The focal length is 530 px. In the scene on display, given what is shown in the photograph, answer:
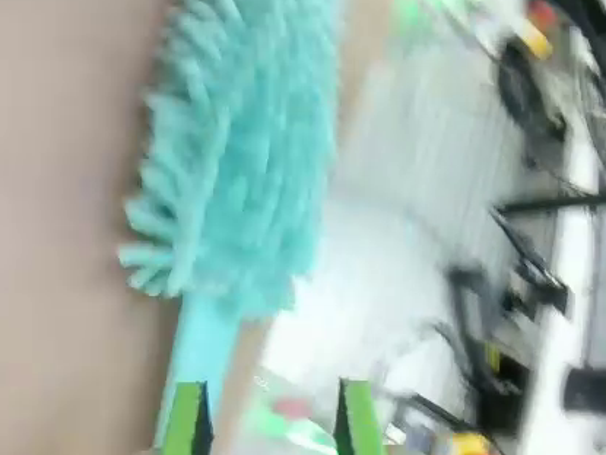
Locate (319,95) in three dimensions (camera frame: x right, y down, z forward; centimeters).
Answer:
(1.1, -8.4, 33.2)

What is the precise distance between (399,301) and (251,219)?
380 mm

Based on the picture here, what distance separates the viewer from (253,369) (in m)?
0.306

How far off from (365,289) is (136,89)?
38.7cm

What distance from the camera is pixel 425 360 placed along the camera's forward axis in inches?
25.82

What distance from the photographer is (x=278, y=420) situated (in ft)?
1.564

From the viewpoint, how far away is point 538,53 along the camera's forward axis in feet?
2.907

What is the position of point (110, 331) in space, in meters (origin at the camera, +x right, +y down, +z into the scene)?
(-0.095, 0.051, 0.247)

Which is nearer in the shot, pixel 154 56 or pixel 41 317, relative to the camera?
pixel 41 317

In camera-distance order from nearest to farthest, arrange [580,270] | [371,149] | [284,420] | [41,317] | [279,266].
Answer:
[41,317], [279,266], [284,420], [371,149], [580,270]

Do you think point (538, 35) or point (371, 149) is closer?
point (371, 149)

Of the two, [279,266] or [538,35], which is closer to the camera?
[279,266]

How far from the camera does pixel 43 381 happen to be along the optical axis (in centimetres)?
22.1

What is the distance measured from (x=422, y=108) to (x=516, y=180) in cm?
29.0

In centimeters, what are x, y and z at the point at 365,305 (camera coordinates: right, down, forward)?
(7.1, 8.7, 58.7)

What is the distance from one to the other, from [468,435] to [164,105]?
0.581 m

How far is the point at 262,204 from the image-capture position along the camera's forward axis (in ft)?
0.964

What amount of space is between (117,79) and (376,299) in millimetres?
417

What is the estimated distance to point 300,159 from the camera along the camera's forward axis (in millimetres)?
317

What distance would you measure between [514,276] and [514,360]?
141mm

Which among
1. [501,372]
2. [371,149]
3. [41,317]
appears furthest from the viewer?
[501,372]

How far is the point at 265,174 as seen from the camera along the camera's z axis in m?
0.297

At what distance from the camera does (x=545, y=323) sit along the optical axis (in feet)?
2.411
